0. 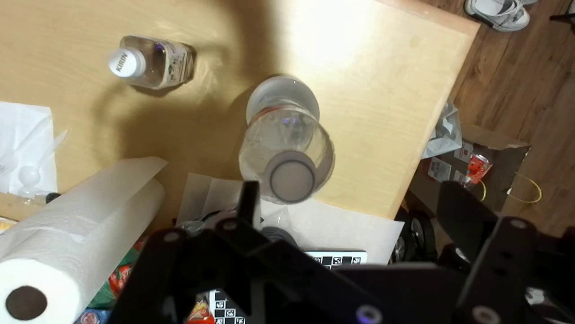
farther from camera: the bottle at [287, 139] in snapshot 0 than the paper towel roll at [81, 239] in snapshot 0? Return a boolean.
False
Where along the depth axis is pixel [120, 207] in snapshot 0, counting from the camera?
40.8cm
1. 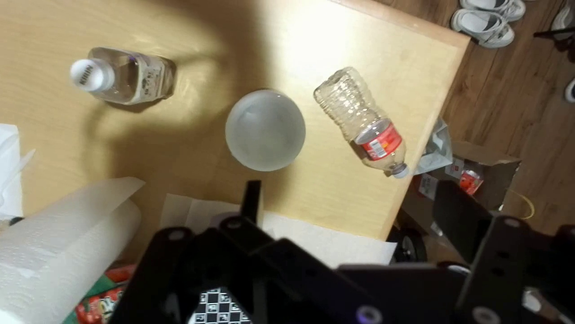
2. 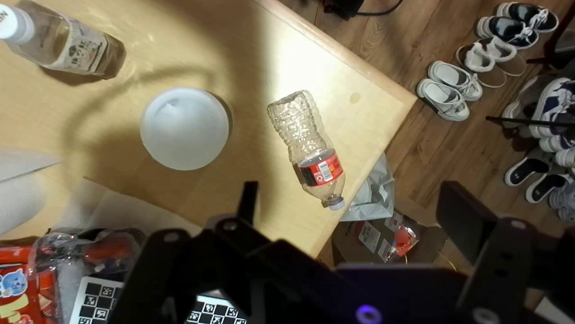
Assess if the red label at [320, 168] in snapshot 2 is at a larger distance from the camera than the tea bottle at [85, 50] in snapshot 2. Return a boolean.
True
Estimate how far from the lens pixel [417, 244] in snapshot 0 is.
147.0cm
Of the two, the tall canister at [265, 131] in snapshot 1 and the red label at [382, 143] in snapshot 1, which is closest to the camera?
The tall canister
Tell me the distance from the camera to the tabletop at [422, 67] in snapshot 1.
54.8cm
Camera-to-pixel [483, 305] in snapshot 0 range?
7.2cm
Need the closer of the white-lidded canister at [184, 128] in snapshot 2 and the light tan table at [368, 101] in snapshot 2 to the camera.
The white-lidded canister
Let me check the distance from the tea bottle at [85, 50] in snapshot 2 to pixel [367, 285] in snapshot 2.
41.4cm
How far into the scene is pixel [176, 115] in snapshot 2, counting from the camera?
32.1cm
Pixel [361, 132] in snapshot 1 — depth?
55.2cm
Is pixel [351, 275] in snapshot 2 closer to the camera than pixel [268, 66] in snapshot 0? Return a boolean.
True
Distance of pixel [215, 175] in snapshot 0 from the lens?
61.2cm
